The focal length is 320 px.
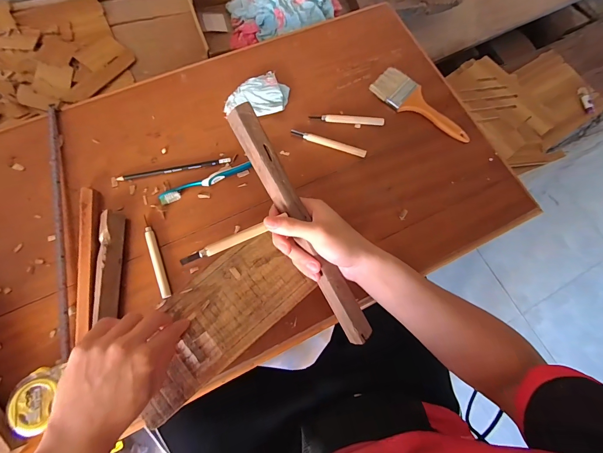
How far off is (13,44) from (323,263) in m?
0.810

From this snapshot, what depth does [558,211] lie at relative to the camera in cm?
128.8

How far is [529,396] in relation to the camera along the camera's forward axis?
12.28 inches

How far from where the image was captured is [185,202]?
0.491 metres

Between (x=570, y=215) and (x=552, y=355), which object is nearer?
(x=552, y=355)

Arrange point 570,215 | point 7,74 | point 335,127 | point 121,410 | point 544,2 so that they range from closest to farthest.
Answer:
point 121,410, point 335,127, point 7,74, point 544,2, point 570,215

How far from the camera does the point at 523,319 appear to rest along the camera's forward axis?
1152mm

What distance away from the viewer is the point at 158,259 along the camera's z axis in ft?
1.510

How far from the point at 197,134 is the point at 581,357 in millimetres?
1400

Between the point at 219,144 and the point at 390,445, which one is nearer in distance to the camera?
the point at 390,445

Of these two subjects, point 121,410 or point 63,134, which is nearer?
point 121,410

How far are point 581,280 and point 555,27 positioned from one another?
882mm

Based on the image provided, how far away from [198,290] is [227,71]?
38.2cm

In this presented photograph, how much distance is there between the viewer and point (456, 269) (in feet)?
3.876

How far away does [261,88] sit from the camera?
0.541m

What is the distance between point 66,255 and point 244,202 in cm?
26.5

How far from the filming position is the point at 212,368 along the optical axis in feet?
1.284

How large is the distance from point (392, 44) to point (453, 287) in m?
0.888

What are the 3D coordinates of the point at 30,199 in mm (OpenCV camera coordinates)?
(-406, -41, 479)

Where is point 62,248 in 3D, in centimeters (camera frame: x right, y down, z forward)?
(-33.8, 3.1, 45.2)

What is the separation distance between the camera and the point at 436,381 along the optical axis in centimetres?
53.5

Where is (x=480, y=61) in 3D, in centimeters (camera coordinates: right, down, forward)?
(50.4, -46.5, 89.9)

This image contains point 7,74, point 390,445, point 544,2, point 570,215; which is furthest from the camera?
point 570,215
